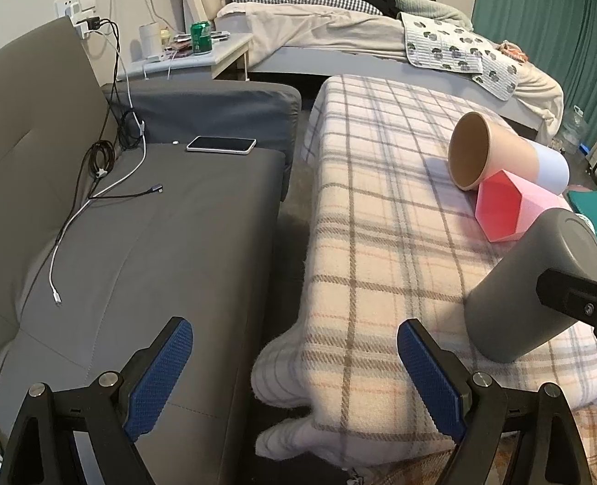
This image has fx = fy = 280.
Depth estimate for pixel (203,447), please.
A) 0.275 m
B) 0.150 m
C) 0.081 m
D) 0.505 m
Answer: A) 0.275 m
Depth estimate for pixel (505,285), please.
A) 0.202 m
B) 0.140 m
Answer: B) 0.140 m
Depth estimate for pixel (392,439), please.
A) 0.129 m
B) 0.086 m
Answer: A) 0.129 m
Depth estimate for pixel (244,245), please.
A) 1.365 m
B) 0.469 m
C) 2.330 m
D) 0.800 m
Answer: B) 0.469 m
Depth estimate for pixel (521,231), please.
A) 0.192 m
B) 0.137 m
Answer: A) 0.192 m
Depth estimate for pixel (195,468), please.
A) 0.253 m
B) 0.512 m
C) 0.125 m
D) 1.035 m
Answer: A) 0.253 m
